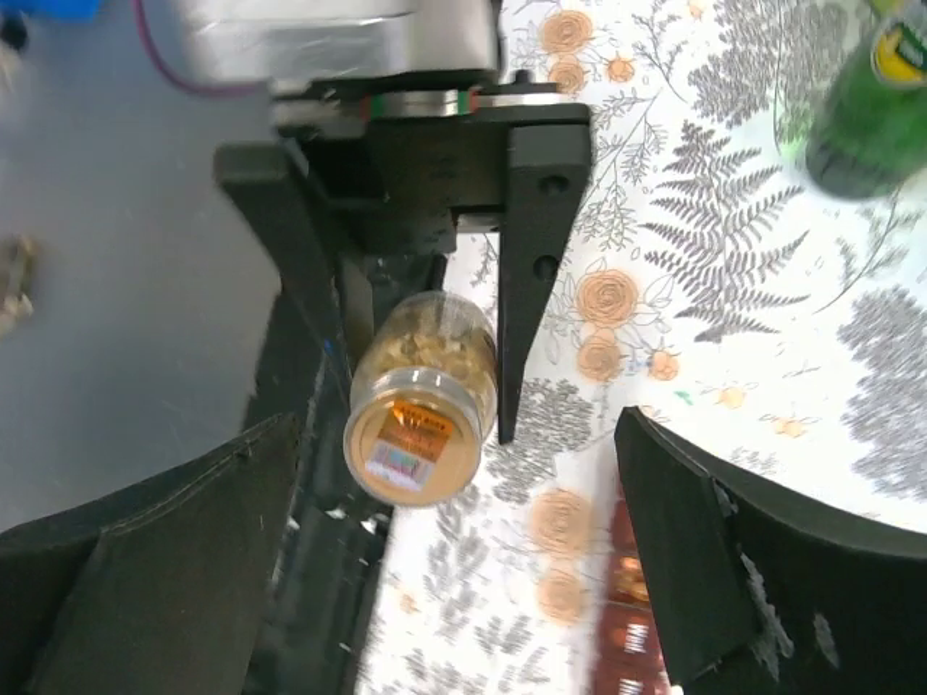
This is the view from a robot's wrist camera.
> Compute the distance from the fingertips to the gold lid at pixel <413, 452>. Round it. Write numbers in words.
Two centimetres.
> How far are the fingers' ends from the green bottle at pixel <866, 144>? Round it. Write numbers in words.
Thirty centimetres.
